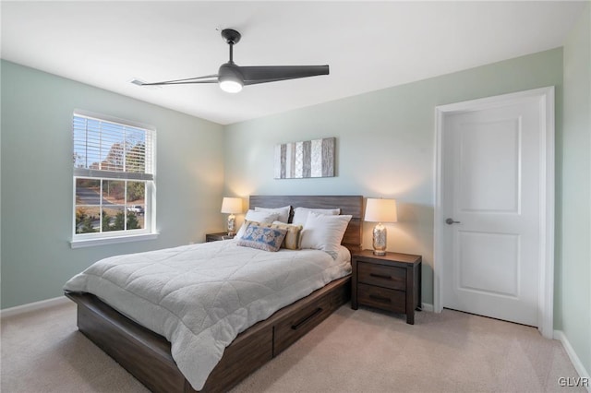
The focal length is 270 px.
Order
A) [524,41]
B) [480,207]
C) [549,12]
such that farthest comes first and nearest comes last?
[480,207] → [524,41] → [549,12]

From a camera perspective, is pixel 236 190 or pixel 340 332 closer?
pixel 340 332

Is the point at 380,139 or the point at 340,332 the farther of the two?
the point at 380,139

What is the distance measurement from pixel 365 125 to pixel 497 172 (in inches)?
57.7

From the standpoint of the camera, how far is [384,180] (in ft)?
10.4

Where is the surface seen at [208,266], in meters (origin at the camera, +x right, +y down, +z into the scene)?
(-0.70, 0.56, 2.14)

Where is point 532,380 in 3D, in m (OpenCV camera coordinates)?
(1.54, 1.20, 1.75)

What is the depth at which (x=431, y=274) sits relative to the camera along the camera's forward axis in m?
2.86

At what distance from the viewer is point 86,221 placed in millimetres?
3230

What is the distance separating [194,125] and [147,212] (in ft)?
5.14

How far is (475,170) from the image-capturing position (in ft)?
9.06

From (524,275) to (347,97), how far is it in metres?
2.68

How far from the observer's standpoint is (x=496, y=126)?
265 cm

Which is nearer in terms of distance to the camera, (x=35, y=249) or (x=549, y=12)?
(x=549, y=12)

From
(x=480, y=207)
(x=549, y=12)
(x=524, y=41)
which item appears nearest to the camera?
(x=549, y=12)

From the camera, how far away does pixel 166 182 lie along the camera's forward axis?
13.0ft

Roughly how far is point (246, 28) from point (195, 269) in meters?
1.90

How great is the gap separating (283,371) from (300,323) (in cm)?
44

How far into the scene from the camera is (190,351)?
138cm

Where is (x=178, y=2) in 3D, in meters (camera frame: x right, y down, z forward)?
(-0.79, -1.32, 1.82)

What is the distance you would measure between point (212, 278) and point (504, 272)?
2726 millimetres

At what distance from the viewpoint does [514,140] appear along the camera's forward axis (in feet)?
8.41

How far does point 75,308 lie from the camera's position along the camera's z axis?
2.86 metres
